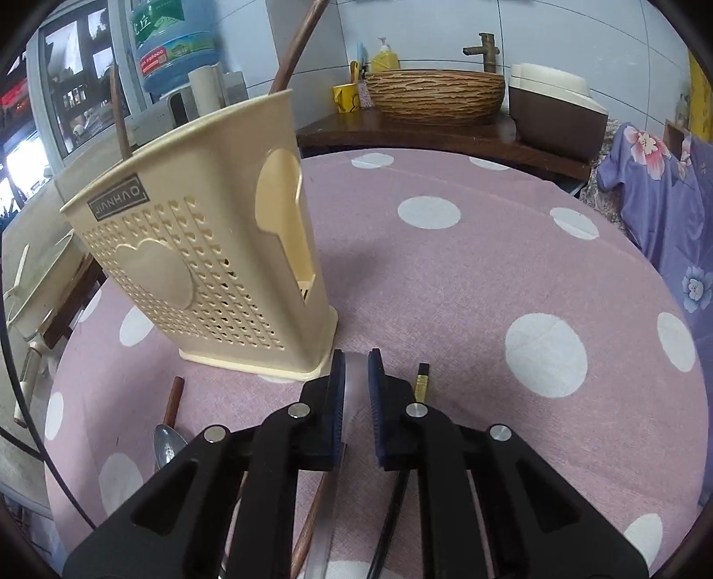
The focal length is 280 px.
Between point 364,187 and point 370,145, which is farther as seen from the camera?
point 370,145

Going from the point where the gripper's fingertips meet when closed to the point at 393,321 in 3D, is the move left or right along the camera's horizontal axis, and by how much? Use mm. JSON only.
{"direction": "right", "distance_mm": 26}

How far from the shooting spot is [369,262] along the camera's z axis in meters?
0.24

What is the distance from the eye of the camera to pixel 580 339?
0.493ft

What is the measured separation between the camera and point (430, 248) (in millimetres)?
241

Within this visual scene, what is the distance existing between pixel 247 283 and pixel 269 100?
0.07 meters

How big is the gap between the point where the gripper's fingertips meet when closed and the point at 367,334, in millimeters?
58

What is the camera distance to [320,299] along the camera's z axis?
0.555 feet

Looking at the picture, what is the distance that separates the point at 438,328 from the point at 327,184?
275 mm

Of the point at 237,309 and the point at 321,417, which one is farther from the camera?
the point at 237,309

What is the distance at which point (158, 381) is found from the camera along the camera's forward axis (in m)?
0.18

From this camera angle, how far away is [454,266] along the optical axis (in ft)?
0.72

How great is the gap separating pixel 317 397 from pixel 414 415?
0.110 ft

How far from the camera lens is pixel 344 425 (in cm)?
14.4

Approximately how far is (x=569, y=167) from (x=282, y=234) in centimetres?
59.0

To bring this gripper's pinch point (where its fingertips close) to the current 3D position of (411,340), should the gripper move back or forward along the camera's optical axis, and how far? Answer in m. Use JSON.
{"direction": "forward", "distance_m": 0.050}

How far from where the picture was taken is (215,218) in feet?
0.26

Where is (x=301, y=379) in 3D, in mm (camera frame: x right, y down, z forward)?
(-35, 58, 166)

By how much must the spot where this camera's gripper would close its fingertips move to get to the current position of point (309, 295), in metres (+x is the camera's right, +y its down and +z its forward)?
(-0.026, -0.033, 0.020)

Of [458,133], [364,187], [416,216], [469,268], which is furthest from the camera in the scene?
[458,133]

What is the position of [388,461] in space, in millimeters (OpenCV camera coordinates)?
(9, 49, 66)

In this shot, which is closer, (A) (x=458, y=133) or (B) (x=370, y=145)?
(A) (x=458, y=133)

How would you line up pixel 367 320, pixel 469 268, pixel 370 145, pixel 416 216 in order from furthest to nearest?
pixel 370 145 > pixel 416 216 > pixel 469 268 > pixel 367 320

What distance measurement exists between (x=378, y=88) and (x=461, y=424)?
2.264 ft

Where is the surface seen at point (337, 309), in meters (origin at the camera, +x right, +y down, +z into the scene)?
(-0.014, 0.016, 0.206)

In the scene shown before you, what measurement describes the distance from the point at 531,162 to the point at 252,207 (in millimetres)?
580

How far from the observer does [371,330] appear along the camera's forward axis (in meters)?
0.19
